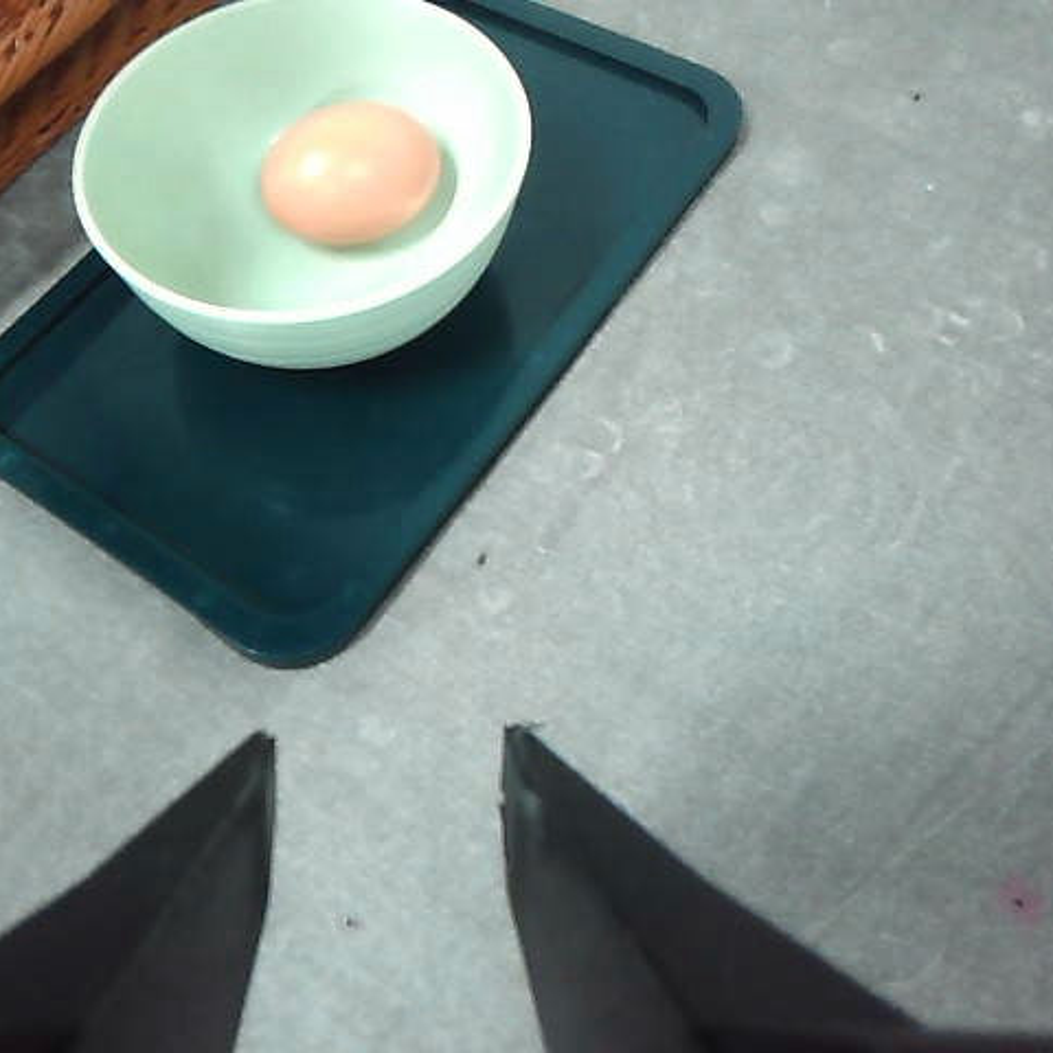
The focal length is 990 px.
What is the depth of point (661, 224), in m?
0.336
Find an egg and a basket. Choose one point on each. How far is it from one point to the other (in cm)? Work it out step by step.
Egg: pixel (349, 174), depth ~ 31.1 cm
Basket: pixel (12, 71), depth ~ 32.1 cm
Difference in the image plane ~ 11.5 cm
Depth difference = 32.1 - 31.1 = 1.0 cm
Total distance = sqrt(difference in the image plane**2 + depth difference**2) = sqrt(11.5**2 + 1.0**2) = 11.5 cm
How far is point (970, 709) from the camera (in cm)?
26.4
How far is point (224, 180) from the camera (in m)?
0.339
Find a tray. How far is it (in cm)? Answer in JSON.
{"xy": [270, 494], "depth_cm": 30.7}
